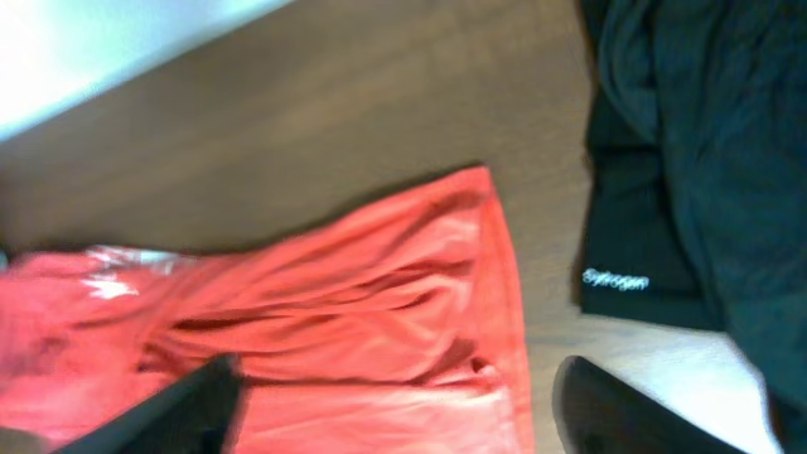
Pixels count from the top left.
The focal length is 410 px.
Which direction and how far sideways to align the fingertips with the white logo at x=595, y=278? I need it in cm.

17.0 to the right

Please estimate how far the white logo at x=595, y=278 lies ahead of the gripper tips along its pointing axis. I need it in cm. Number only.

23.6

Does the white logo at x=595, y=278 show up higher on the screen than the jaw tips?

yes

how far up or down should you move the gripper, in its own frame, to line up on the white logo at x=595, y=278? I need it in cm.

11.9 down

